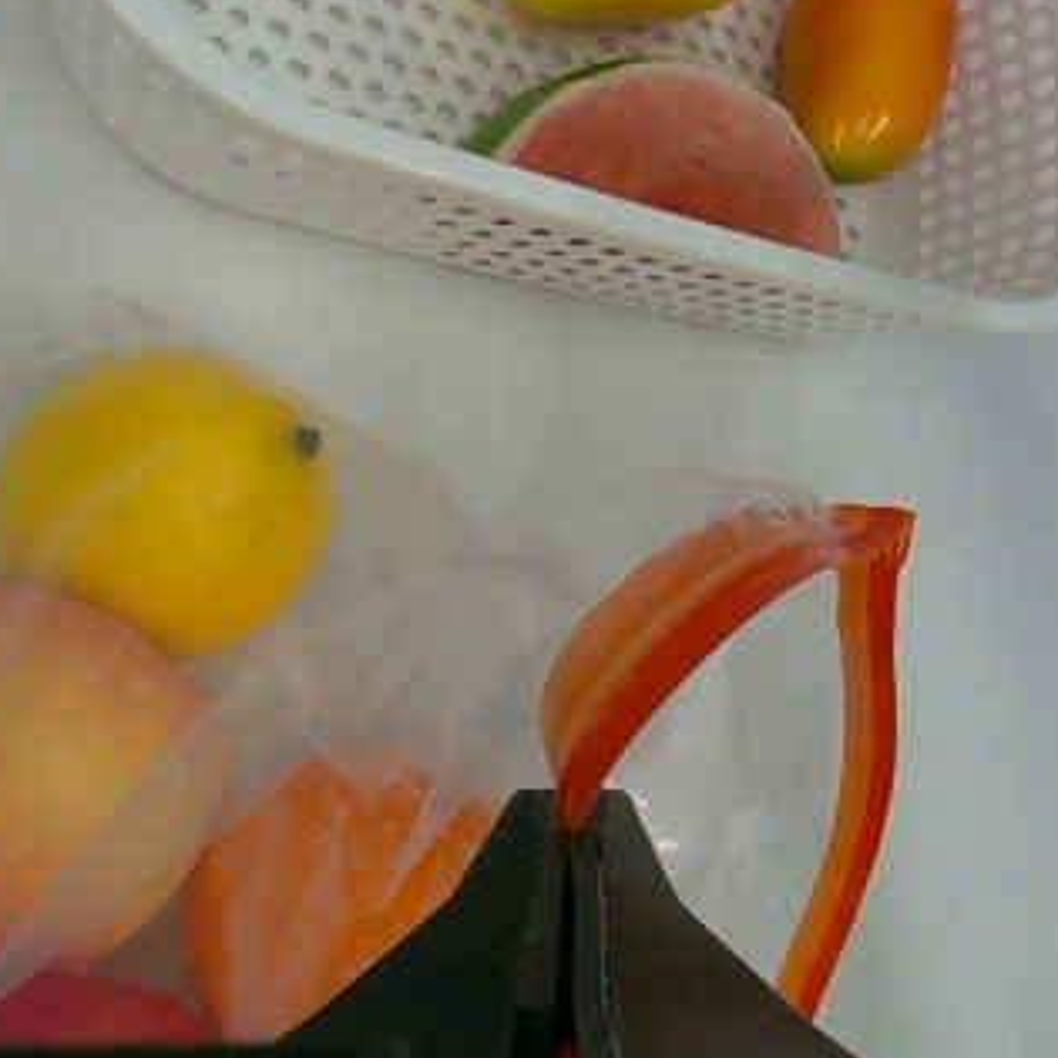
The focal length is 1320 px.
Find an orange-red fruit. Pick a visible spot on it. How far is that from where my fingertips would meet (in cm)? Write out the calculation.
Where the fingertips would meet: pixel (569, 826), depth: about 14.9 cm
Orange-red fruit: pixel (868, 25), depth: about 43.5 cm
Forward = object depth - fingertip depth = 43.5 - 14.9 = 28.6 cm
Right of the fingertips: about 10.1 cm
Down from the fingertips: about -23.0 cm
Distance = sqrt(forward^2 + right^2 + down^2) = sqrt(28.6^2 + 10.1^2 + (-23.0)^2) = 38.1 cm
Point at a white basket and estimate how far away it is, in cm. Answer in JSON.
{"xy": [287, 25], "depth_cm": 37.3}
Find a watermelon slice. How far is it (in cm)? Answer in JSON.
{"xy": [673, 136], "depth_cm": 39.7}
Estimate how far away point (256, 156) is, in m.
0.314
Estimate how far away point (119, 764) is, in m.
0.270
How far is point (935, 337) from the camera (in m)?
0.506
